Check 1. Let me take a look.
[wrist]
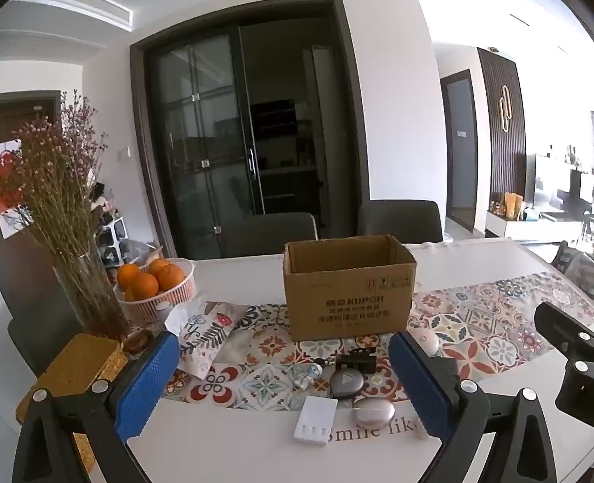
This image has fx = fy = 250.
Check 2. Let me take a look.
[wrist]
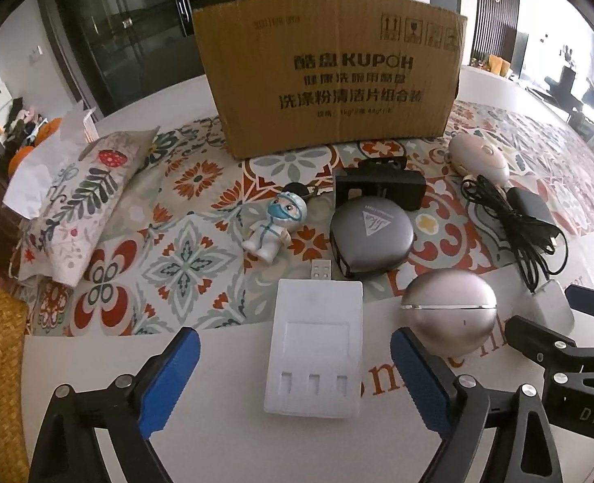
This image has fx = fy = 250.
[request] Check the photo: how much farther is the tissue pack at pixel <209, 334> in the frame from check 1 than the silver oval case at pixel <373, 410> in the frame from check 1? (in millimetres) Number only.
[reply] 154
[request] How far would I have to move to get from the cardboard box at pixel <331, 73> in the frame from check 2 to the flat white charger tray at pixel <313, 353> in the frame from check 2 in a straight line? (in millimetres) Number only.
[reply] 199
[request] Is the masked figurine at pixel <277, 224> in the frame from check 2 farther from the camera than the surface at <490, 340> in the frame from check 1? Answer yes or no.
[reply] no
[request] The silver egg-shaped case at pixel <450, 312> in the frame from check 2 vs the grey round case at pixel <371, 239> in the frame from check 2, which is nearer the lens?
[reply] silver egg-shaped case
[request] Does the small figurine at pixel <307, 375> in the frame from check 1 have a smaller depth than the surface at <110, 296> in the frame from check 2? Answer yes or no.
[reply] no
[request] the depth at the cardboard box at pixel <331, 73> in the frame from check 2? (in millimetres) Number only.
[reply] 168
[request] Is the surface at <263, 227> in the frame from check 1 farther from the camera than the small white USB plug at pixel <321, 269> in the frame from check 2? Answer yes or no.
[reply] yes
